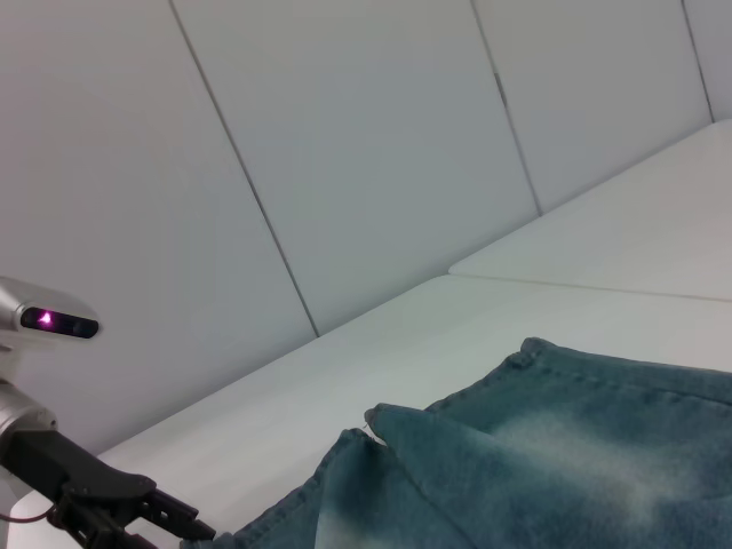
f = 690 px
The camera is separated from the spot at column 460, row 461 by 0.44 m.
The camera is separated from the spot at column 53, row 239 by 0.76 m.
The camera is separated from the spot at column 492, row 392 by 0.56 m.
